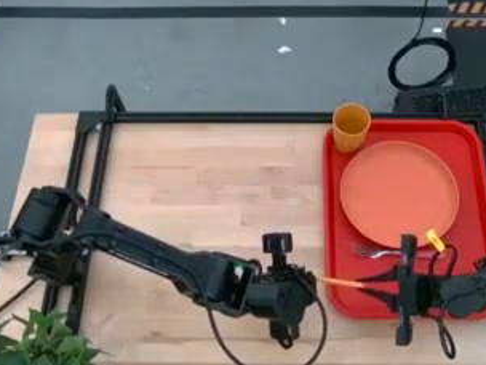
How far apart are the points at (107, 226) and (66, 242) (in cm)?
5.5
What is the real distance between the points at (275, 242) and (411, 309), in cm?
24.5
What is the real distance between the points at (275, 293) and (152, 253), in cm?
17.8
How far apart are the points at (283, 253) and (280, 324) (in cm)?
12.0
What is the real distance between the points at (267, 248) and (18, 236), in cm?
38.1
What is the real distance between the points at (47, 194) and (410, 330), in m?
0.579
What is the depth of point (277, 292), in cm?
71.5
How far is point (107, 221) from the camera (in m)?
0.673
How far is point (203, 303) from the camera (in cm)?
72.3
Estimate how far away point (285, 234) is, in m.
0.855
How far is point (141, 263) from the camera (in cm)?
68.7
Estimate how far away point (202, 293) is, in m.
0.714
